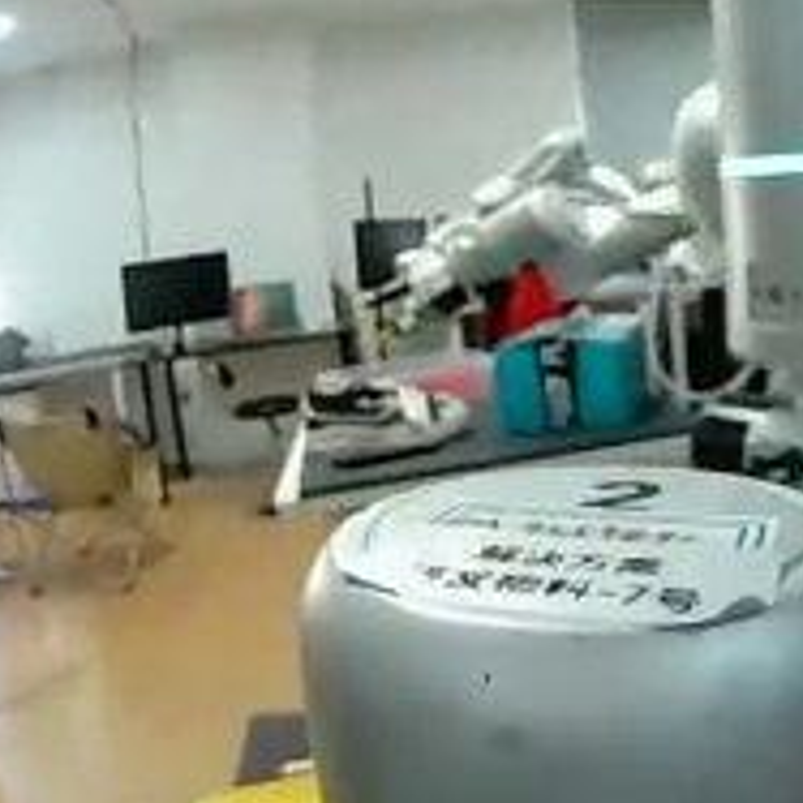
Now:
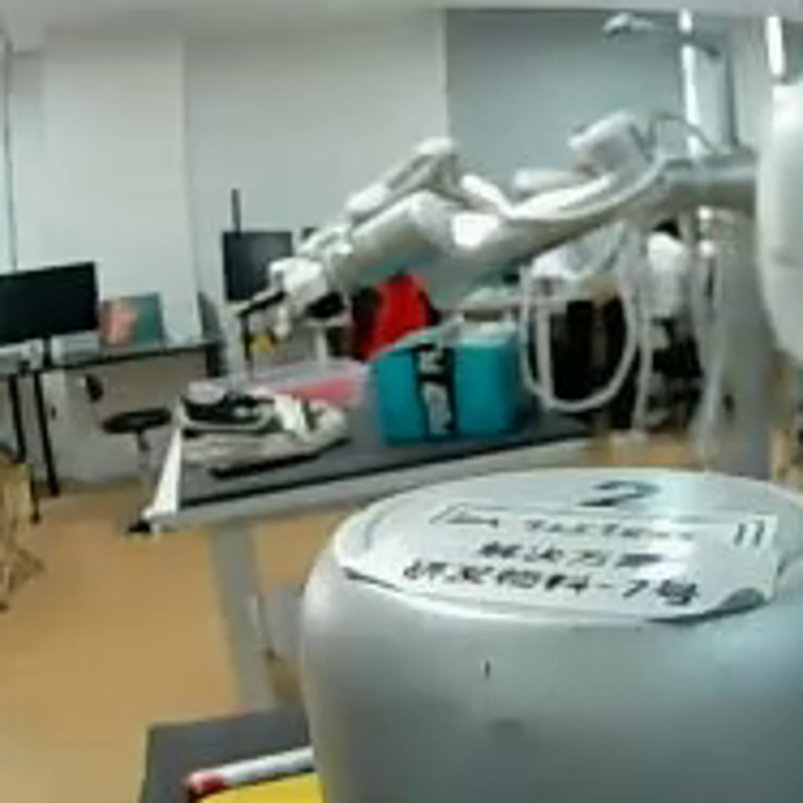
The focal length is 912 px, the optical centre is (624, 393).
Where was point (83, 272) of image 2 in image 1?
[215, 261]
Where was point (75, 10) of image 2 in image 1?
[199, 7]
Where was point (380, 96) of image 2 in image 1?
[513, 84]
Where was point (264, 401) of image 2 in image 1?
[387, 392]
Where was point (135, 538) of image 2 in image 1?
[263, 523]
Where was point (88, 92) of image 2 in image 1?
[216, 86]
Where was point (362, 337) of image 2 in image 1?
[496, 325]
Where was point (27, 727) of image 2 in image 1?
[148, 704]
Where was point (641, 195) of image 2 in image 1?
hidden
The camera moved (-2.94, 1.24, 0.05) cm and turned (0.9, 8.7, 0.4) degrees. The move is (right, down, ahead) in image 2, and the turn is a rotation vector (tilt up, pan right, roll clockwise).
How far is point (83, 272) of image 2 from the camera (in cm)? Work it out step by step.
Same point in image 1: (215, 261)
Lens distortion: too large to triangulate
Estimated depth ≈ 395.8 cm
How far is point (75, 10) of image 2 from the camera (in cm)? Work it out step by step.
Same point in image 1: (199, 7)
Lens distortion: too large to triangulate
Estimated depth ≈ 365.6 cm
